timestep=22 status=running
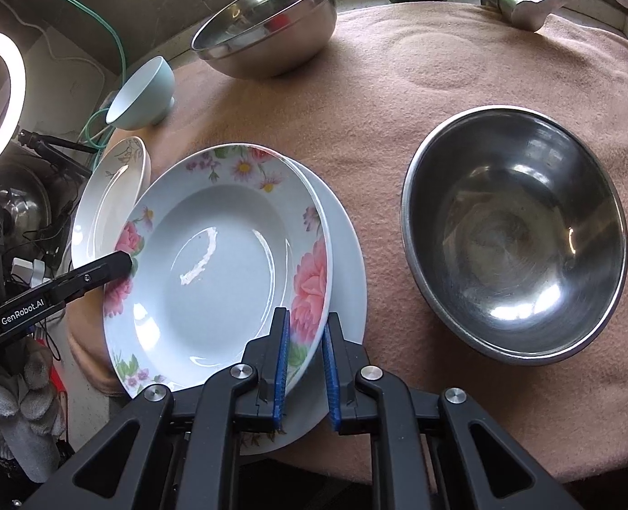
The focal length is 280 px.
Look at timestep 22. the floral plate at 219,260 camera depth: 17.4 cm
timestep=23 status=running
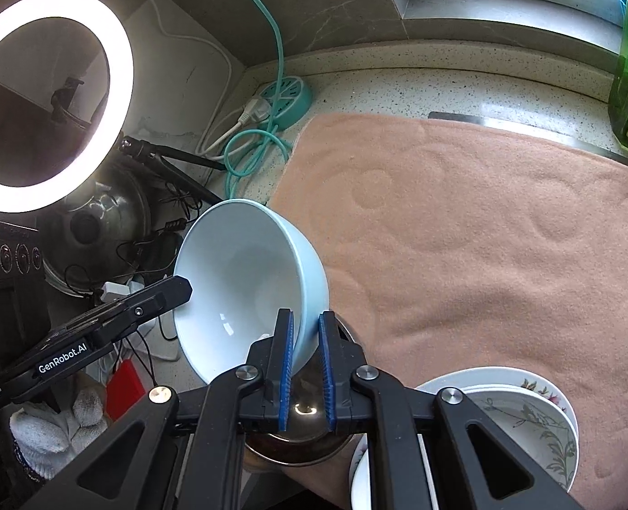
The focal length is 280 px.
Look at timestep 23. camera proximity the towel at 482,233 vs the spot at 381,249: the towel at 482,233
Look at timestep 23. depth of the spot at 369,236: 27.0 cm
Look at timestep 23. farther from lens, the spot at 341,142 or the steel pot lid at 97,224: the steel pot lid at 97,224
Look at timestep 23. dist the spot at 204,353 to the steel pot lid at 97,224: 48.7 cm
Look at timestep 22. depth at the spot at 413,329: 14.0 cm
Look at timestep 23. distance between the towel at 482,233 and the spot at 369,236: 10.9 cm
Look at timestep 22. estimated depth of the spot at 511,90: 14.2 cm
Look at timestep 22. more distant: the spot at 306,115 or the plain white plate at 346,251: the spot at 306,115
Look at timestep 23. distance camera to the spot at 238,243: 16.9 cm
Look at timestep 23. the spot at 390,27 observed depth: 28.9 cm
